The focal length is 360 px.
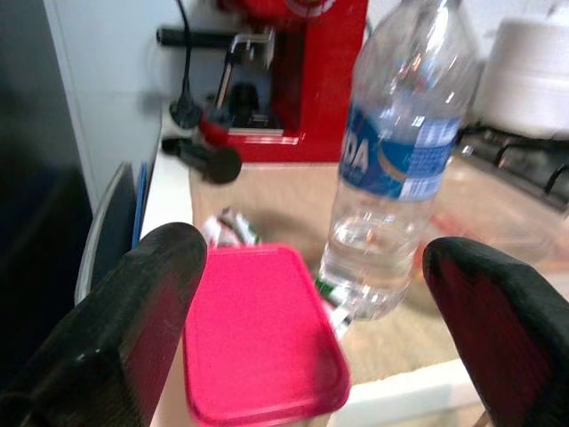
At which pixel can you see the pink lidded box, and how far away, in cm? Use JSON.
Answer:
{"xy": [258, 334], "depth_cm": 16.0}

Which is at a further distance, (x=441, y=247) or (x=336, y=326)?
(x=336, y=326)

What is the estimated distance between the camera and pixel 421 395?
0.232 m

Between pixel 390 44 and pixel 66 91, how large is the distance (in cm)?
56.0

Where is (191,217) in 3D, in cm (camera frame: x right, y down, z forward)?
(-9.8, 0.4, 36.9)

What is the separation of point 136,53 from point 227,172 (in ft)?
0.954

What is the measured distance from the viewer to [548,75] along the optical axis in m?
0.559

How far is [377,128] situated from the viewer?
0.594 ft

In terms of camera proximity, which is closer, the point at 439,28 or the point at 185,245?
the point at 185,245

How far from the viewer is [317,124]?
0.482m

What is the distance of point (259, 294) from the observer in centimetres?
18.1

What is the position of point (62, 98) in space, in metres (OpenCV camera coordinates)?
(-0.331, -0.170, 0.529)

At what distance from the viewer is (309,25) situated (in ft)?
1.378

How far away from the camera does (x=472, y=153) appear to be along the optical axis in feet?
1.933

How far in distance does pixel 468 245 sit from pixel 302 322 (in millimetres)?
99

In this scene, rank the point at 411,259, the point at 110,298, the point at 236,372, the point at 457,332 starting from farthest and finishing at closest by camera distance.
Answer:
the point at 411,259 → the point at 236,372 → the point at 457,332 → the point at 110,298

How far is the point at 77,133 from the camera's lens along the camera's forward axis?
23.23 inches

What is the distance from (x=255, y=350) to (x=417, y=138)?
0.411 feet
